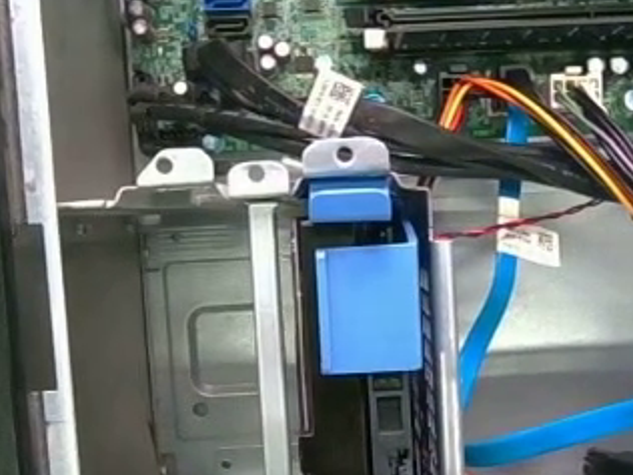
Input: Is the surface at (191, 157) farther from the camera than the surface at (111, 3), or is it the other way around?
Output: the surface at (111, 3)
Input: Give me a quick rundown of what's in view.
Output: This looks like the inside of an open computer, with a green circuit board along the top and metal bracketry below. Black cables run across the middle, and blue, red, orange and yellow ones are on the right. A bright blue latch-like part sits near the centre under a metal tab with a hole in it.
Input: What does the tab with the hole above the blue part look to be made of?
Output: It looks like bare sheet metal, probably steel.
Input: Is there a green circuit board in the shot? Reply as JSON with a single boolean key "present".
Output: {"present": true}
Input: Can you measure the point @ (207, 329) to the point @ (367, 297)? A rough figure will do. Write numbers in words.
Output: seventeen centimetres
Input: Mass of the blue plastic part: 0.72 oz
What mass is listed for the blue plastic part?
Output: 0.72 oz
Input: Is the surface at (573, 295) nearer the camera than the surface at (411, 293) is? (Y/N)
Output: N
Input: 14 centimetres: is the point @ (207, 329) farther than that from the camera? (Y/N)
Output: Y
